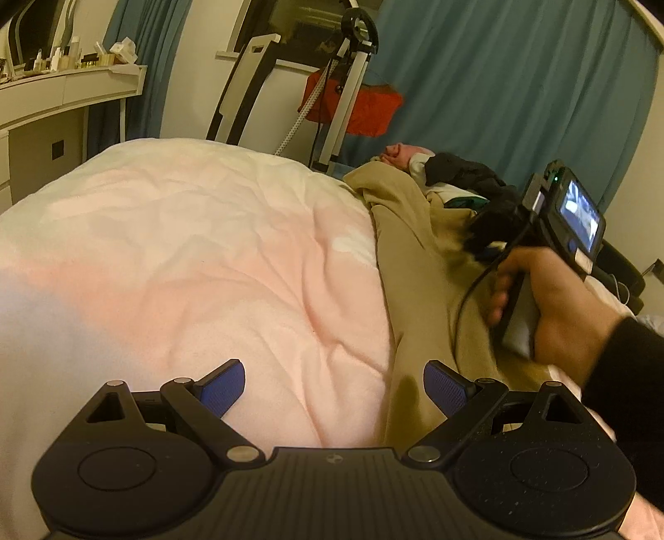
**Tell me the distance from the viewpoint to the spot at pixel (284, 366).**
18.5 centimeters.

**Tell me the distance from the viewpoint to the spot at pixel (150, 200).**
26.3 centimeters.

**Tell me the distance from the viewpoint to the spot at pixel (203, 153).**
37.3 centimeters.

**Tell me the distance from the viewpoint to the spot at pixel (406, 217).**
36.0 centimeters.

